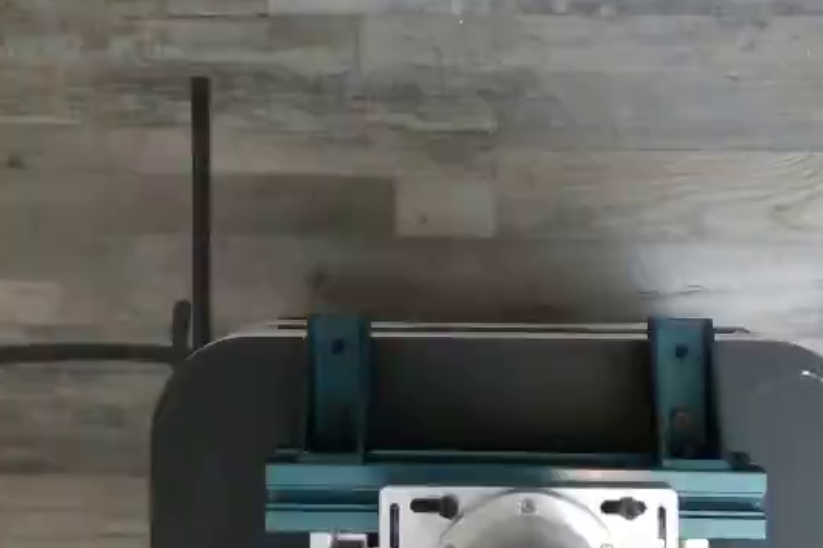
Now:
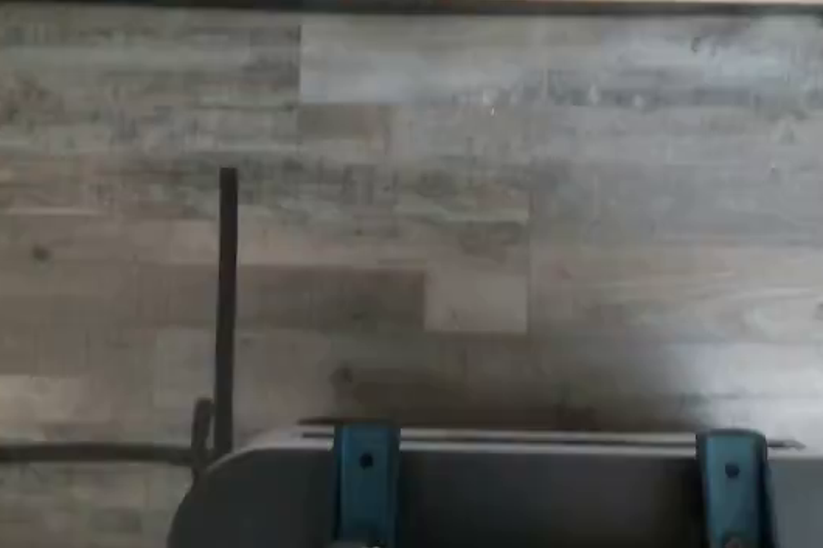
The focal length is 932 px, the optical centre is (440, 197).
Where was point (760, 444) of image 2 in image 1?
[707, 328]
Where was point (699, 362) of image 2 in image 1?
[660, 261]
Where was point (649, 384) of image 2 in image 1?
[611, 283]
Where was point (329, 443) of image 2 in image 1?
[303, 333]
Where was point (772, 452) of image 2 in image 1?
[719, 336]
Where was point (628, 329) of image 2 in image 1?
[591, 232]
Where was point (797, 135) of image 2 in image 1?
[758, 44]
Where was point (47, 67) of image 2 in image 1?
out of view
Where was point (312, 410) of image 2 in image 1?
[288, 311]
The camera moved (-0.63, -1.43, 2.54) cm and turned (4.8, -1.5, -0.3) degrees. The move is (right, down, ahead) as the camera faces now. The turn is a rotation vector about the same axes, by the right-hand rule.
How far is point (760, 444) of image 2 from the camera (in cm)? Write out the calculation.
Same point in image 1: (707, 328)
Lens distortion: small
Corrected for the turn = (707, 328) rotated by (-4.8, 1.5, 0.3) degrees = (737, 412)
Disparity in y = 412 − 444 = -32 px
Pixels from centre = 412 − 197 = 215 px
Depth = (focal length × move down − pixels from centre × move ahead) / disparity = (932 × (-1.43) − 215 × 2.54) / (-32) = (-1332.76 − 546.1) / (-32) = -1878.86 / (-32) = 58.7 cm
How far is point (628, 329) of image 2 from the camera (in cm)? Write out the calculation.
Same point in image 1: (591, 232)
Lens distortion: small
Corrected for the turn = (591, 232) rotated by (-4.8, 1.5, 0.3) degrees = (617, 312)
Disparity in y = 312 − 329 = -17 px
Pixels from centre = 312 − 197 = 115 px
Depth = (focal length × move down − pixels from centre × move ahead) / disparity = (932 × (-1.43) − 115 × 2.54) / (-17) = (-1332.76 − 292.1) / (-17) = -1624.86 / (-17) = 95.6 cm
